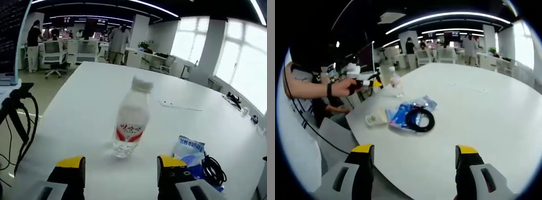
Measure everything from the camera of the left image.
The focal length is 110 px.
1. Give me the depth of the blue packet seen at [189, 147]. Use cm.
28.6 cm
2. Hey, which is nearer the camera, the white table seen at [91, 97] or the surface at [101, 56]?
The white table seen at [91, 97]
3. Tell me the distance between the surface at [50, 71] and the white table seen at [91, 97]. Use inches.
103.2 in
